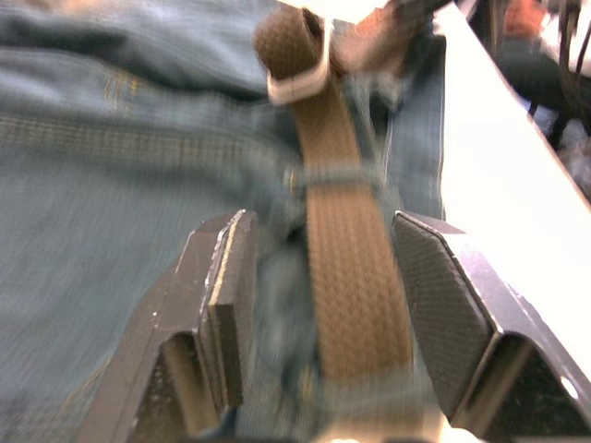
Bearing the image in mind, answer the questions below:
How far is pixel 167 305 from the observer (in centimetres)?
6.2

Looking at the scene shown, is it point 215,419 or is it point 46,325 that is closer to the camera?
point 215,419

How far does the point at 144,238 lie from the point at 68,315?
4.4 cm

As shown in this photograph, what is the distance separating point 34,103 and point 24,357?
4.94 inches

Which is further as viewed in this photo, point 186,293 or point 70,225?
point 70,225

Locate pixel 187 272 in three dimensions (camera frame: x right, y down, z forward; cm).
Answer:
(-2.0, 1.0, 6.8)

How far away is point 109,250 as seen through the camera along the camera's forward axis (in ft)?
0.530

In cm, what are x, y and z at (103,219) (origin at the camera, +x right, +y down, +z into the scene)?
(-8.9, 0.0, 16.9)

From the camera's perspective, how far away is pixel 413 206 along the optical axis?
20.7cm

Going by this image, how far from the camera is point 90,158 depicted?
7.08 inches

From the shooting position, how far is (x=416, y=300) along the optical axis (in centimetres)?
8.7

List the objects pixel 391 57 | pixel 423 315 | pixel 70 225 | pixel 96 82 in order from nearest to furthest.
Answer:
pixel 423 315 < pixel 70 225 < pixel 96 82 < pixel 391 57

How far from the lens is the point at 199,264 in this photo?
0.069 metres

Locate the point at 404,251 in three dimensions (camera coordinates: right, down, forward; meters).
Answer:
(0.029, 0.008, 0.096)

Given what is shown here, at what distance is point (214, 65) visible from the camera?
9.06 inches

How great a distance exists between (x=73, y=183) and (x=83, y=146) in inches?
0.81

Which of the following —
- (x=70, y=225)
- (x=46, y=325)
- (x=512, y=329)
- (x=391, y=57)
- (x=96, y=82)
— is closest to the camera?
(x=512, y=329)

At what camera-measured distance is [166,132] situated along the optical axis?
0.625ft

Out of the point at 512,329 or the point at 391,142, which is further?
the point at 391,142

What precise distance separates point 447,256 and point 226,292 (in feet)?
0.141

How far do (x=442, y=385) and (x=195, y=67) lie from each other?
226 mm

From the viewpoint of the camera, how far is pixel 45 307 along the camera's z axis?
0.141m

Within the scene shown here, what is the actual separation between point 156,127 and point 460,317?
17.4 centimetres
